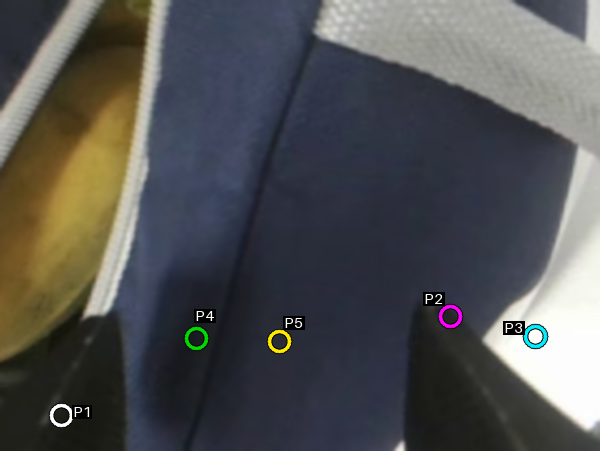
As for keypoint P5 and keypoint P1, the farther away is keypoint P5.
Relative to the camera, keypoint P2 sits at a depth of 12 cm.
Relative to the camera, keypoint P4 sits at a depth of 13 cm.
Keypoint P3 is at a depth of 29 cm.
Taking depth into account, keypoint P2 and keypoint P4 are 4 cm apart.
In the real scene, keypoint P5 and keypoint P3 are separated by 18 cm, point to point.
